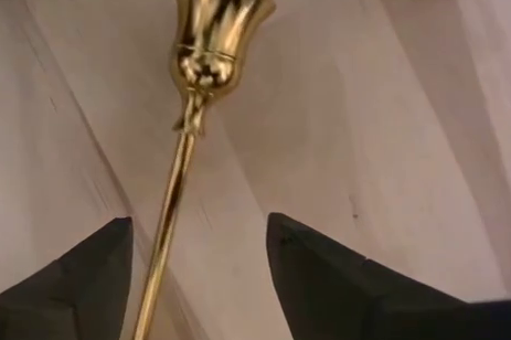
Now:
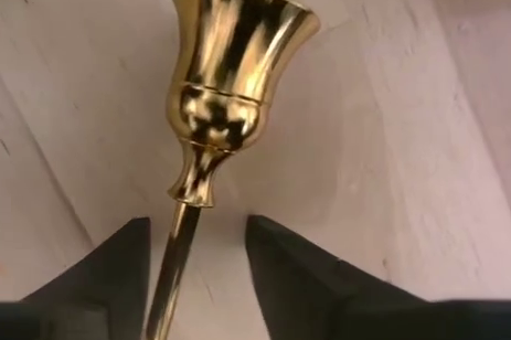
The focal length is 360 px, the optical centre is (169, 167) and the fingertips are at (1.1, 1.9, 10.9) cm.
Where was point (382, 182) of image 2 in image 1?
[345, 128]
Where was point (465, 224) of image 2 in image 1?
[416, 163]
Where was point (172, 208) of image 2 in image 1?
[175, 139]
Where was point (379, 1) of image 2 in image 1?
out of view
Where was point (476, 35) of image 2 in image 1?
[414, 15]
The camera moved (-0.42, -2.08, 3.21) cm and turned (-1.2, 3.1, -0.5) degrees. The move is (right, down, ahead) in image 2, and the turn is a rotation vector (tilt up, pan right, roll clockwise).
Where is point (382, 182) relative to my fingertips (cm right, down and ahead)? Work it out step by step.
Same point in image 1: (345, 128)
Lens distortion: small
Without the rotation = (345, 128) rotated by (1.2, -3.1, 0.5) degrees = (322, 123)
Parallax in x = 322 - 382 = -60 px
Pixels from centre = 322 - 169 = 153 px
Depth = (focal length * move right - pixels from centre * move ahead) / parallax = (360 * (-0.42) - 153 * 3.21) / (-60) = (-151.2 - 491.13) / (-60) = -642.33 / (-60) = 10.7 cm
Right of the camera = (x - centre x) * depth / focal length = (382 - 169) * 10.7 / 360 = 6.3 cm
Down from the camera = (y - centre y) * depth / focal length = (182 - 167) * 10.7 / 360 = 0.4 cm
From the fingertips = (right, down, depth) - fingertips = (6.3, 0.4, 10.7) - (1.1, 1.9, 10.9) = (5.2, -1.5, -0.2) cm
Is that point where the fingertips would close? no
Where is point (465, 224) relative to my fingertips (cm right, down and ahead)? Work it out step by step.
Same point in image 1: (416, 163)
Lens distortion: small
Without the rotation = (416, 163) rotated by (1.2, -3.1, 0.5) degrees = (388, 158)
Parallax in x = 388 - 465 = -77 px
Pixels from centre = 388 - 169 = 219 px
Depth = (focal length * move right - pixels from centre * move ahead) / parallax = (360 * (-0.42) - 219 * 3.21) / (-77) = (-151.2 - 702.99) / (-77) = -854.19 / (-77) = 11.1 cm
Right of the camera ≈ 9.3 cm
Down from the camera ≈ 1.8 cm
From the fingertips = (right, down, depth) - fingertips = (9.3, 1.8, 11.1) - (1.1, 1.9, 10.9) = (8.2, -0.1, 0.2) cm
Is that point where the fingertips would close? no
